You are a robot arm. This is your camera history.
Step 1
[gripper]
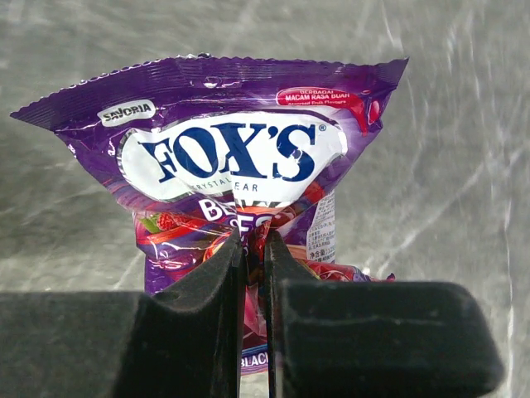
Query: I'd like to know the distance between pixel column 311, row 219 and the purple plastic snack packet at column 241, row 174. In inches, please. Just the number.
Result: 1.6
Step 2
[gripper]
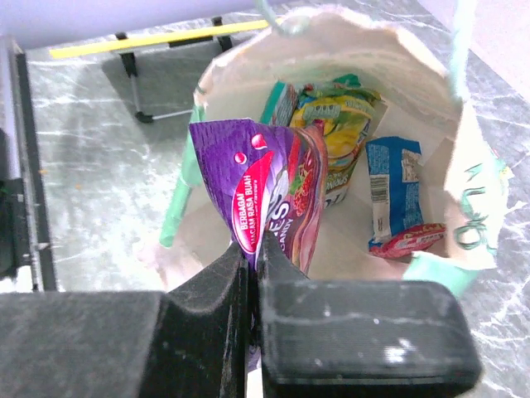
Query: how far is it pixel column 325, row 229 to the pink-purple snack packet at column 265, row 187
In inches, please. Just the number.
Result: 10.6
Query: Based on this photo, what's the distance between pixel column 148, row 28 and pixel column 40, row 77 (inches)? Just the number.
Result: 7.8
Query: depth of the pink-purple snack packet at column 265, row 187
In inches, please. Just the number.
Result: 4.5
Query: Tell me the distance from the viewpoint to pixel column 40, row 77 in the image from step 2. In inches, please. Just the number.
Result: 18.2
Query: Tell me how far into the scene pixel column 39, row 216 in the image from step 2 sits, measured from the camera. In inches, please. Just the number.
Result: 14.1
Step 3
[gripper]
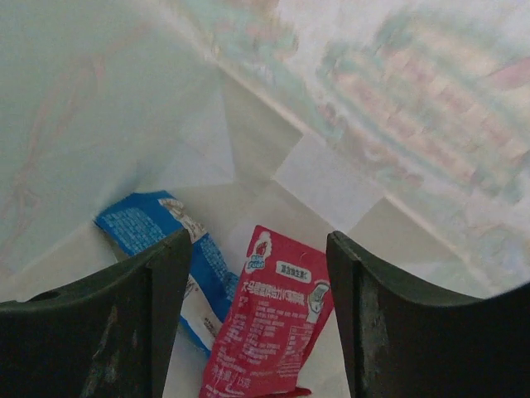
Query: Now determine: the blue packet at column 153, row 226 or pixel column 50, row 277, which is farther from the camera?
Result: blue packet at column 153, row 226
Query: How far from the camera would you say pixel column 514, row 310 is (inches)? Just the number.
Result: 1.7
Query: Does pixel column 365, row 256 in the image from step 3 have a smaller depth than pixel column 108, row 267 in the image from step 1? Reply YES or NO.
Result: YES
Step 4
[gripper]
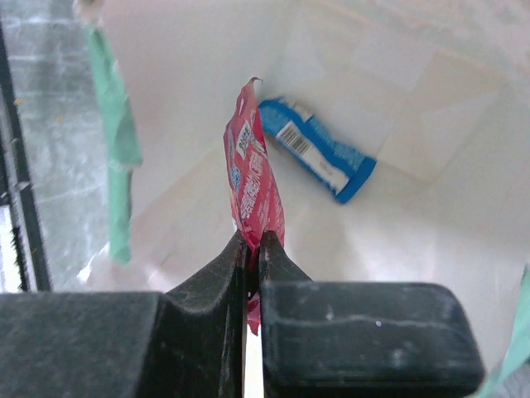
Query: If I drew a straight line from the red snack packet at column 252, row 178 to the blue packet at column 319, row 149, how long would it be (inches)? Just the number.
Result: 8.0
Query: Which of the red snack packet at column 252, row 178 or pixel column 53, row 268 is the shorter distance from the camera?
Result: red snack packet at column 252, row 178
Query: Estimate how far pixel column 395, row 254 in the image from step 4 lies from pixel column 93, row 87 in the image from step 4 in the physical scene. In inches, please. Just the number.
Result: 14.0
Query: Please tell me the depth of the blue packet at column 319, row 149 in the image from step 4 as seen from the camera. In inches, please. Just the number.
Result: 12.7
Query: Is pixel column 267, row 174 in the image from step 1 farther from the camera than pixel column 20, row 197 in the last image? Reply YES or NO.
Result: NO
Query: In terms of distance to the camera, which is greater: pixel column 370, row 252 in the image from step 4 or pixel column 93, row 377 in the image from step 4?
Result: pixel column 370, row 252 in the image from step 4
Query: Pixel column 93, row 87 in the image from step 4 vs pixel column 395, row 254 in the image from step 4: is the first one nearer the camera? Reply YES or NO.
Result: NO
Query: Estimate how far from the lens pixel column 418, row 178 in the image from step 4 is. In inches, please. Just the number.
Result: 12.9
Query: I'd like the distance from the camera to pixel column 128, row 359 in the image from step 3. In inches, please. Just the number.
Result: 3.1
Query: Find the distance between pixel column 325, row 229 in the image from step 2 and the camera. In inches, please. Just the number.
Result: 14.6
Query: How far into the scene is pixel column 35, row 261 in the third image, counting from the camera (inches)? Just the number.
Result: 6.8
